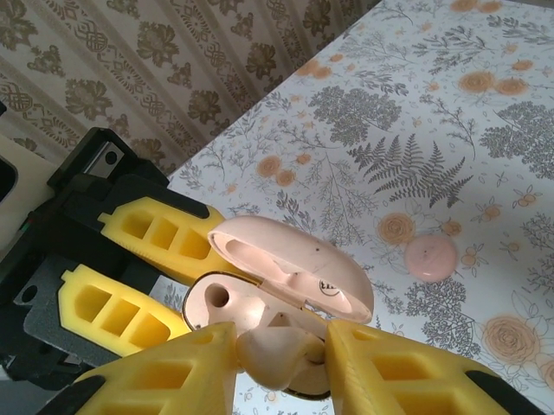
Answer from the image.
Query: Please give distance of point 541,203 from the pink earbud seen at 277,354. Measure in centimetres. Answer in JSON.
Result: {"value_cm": 37.2}
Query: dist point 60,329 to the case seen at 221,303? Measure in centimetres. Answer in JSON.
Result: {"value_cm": 5.2}
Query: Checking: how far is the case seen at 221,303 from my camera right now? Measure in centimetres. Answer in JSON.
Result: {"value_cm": 10.9}
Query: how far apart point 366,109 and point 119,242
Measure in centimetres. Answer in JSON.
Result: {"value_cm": 45.0}
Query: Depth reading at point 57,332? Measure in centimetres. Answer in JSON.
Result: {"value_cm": 10.7}
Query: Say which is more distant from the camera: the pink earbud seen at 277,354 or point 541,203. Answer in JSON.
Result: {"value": "point 541,203"}
